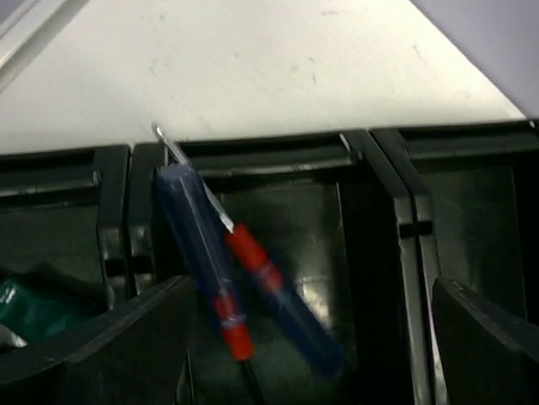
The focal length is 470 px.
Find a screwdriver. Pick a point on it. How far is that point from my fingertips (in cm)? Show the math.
Where the fingertips would meet: at (311, 286), depth ≈ 14.9 cm
Screwdriver: at (35, 312), depth ≈ 21.6 cm
Forward = object depth - fingertip depth = 21.6 - 14.9 = 6.7 cm
Right of the fingertips ≈ -13.2 cm
Down from the fingertips ≈ 2.0 cm
Straight-line distance = √(forward² + right² + down²) = √(6.7² + (-13.2)² + 2.0²) = 14.9 cm
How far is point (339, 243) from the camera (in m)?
0.275
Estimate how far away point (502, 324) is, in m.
0.101
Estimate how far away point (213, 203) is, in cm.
21.9
